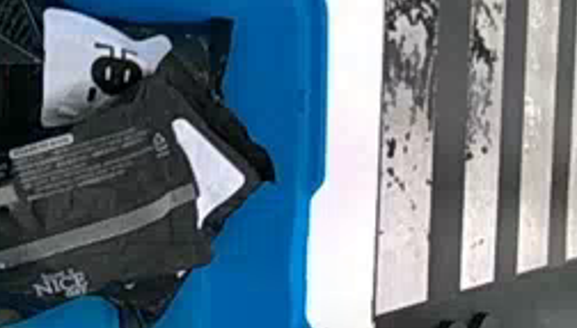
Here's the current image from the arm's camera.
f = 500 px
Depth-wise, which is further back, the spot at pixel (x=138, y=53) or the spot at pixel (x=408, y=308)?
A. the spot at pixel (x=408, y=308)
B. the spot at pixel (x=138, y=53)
A

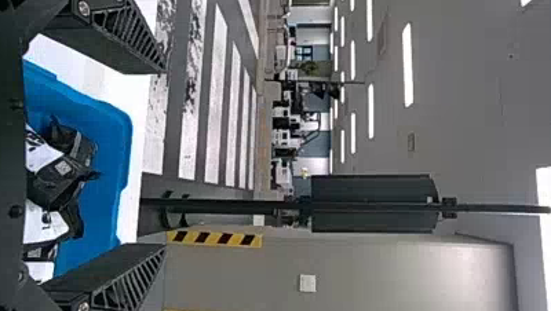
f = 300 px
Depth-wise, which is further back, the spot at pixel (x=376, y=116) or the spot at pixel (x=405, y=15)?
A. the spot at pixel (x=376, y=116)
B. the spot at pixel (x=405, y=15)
A

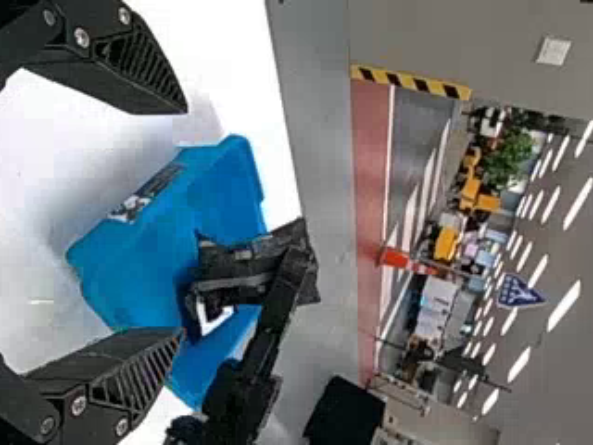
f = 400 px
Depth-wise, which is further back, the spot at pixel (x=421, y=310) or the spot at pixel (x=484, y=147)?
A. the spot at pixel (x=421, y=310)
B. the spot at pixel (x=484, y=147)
B

